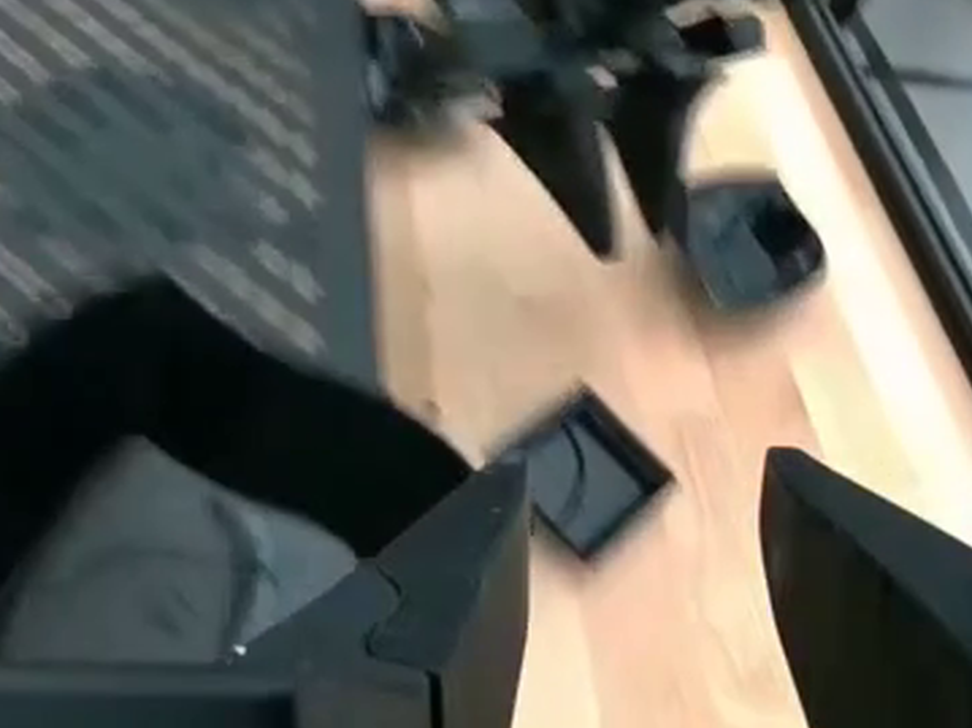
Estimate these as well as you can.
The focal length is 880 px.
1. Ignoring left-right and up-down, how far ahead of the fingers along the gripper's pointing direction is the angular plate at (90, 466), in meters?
The angular plate at (90, 466): 0.054 m.
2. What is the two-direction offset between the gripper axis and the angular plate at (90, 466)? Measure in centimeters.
Go 10.1 cm left and 2.8 cm down.
